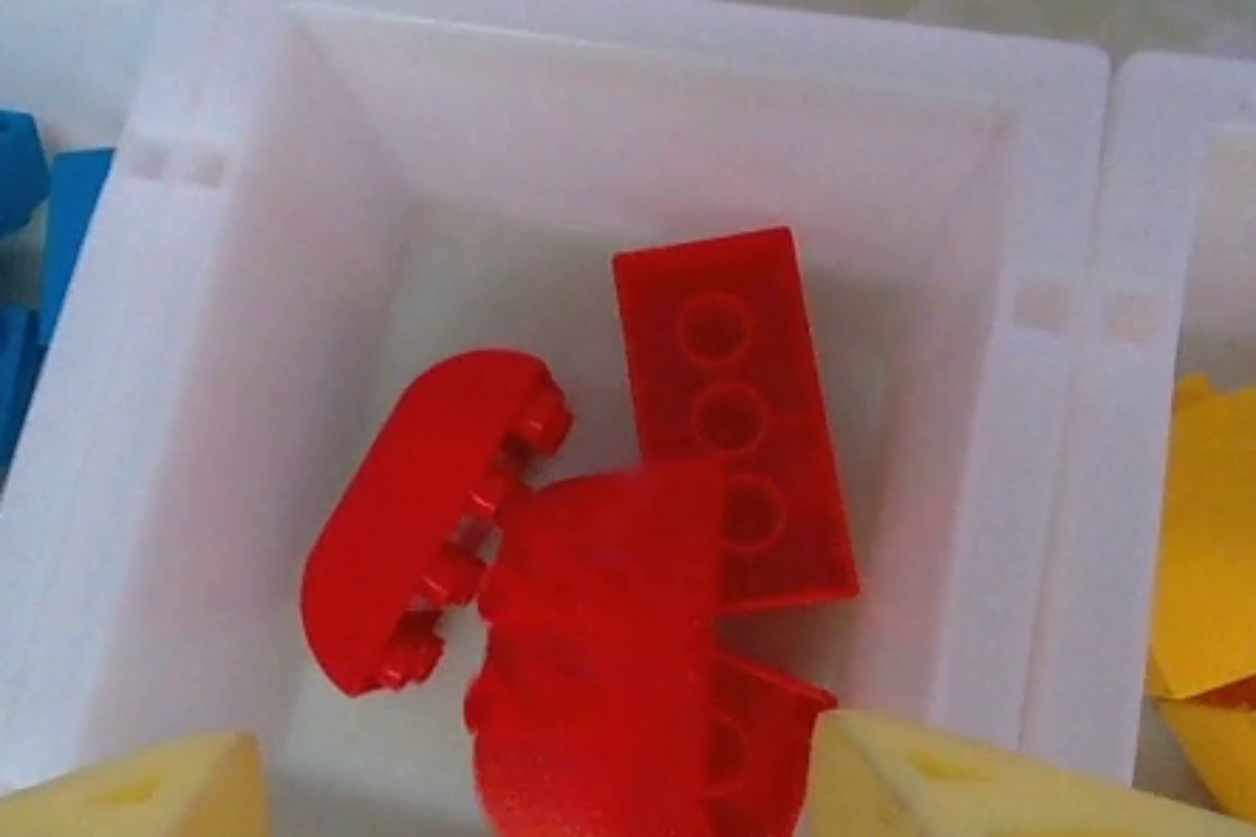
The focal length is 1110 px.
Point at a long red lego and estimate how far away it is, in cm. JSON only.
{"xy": [722, 366], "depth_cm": 19.0}
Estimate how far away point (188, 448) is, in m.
0.152
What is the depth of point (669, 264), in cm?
19.4
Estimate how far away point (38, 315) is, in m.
0.225
